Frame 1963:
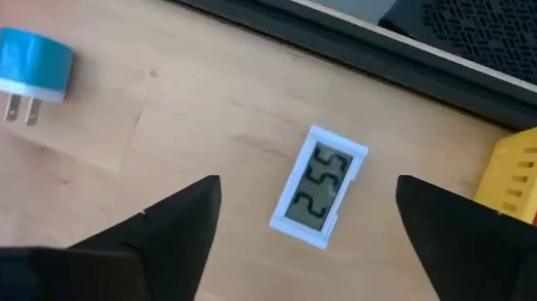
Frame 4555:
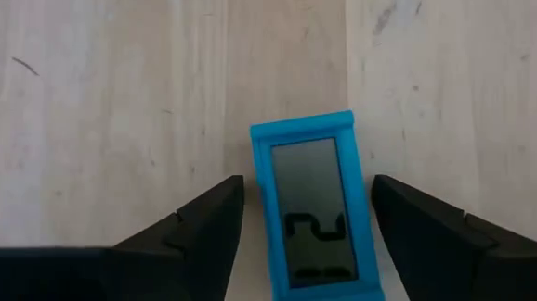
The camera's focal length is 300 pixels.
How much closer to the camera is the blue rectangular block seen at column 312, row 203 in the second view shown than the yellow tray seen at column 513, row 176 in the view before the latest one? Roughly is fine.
4cm
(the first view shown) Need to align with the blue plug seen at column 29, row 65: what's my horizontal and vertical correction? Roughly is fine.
14cm left, 4cm up
